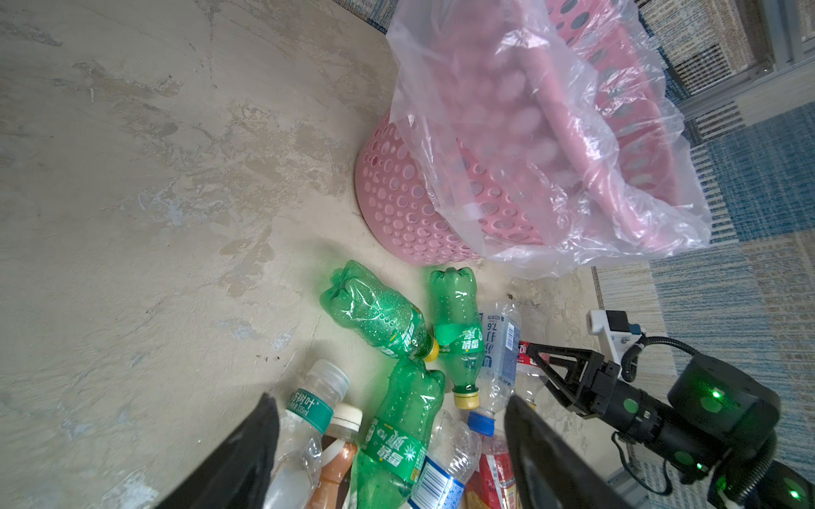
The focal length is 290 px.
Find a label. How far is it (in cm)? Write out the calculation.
Location: (397, 451)
Opposite edges: (366, 436), (422, 466)
Size in the image = √((422 − 366)² + (466 − 436)²) = 64 px
Physical size ≈ 5.8 cm
Distance = focal length × physical size ÷ size in the image = 290 × 5.8 ÷ 64 = 26.3 cm
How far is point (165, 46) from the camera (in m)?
0.29
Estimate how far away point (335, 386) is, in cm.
26.4
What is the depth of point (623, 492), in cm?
56.3
